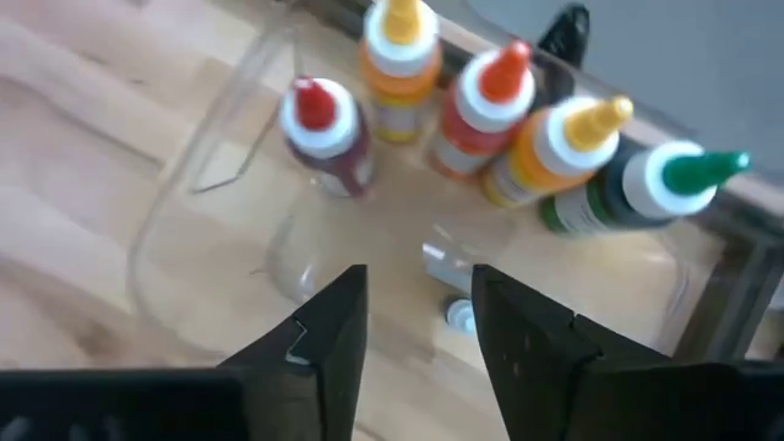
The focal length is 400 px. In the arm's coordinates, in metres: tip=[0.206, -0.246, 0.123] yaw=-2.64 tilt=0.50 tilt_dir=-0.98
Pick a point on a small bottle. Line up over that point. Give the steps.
Small bottle: at (322, 120)
Going straight down, the gripper lands at: (417, 280)
Error right in the image: about -0.035 m
Error up in the image: about 0.058 m
Image right, in the arm's axes = (cos(yaw), sin(yaw)) = (cos(-2.64), sin(-2.64)) = (-0.877, -0.481)
Image up, in the arm's axes = (-sin(yaw), cos(yaw)) = (0.481, -0.877)
Move = error right * image right + error up * image up = -0.035 * (-0.877, -0.481) + 0.058 * (0.481, -0.877) = (0.059, -0.034) m
Target = tip + move = (0.206, -0.246) + (0.059, -0.034) = (0.265, -0.280) m
Length of the move = sqrt(0.059^2 + (-0.034)^2) = 0.068 m
Lined up before the move (within 0.02 m)? 0.068 >= 0.02, so no
